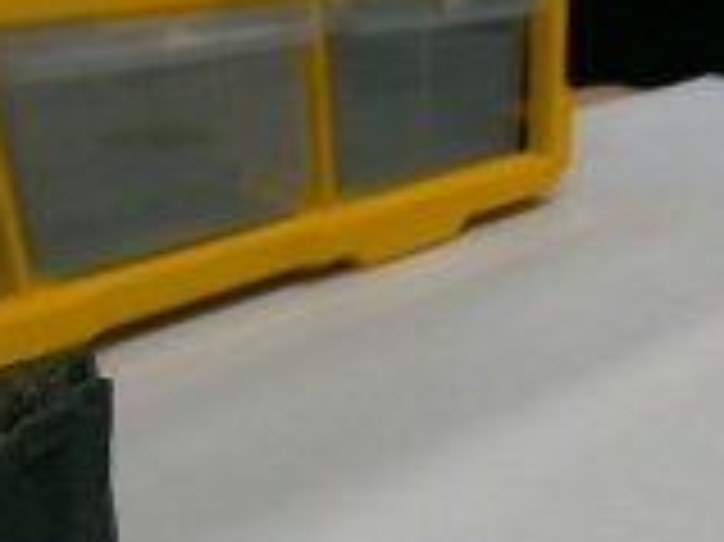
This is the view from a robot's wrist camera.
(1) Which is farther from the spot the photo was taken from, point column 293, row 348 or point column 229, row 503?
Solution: point column 293, row 348
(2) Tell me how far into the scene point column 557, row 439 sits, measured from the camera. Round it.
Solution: 29cm
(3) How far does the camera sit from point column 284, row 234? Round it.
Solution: 39cm
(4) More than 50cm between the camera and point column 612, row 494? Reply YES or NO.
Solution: NO
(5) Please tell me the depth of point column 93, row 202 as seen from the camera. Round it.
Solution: 35cm
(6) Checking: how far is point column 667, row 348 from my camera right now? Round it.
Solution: 33cm
